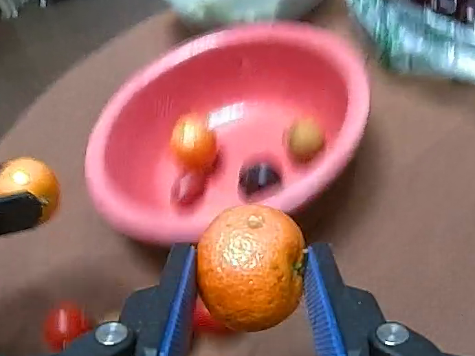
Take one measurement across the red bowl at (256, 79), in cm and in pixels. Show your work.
Actual span ≈ 18.9 cm
Edge pixels: (85, 172), (369, 87)
Span in the image = √((369 − 85)² + (172 − 87)²) = 296 px
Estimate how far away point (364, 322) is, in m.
0.08
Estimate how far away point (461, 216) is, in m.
0.23
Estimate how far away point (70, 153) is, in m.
0.39
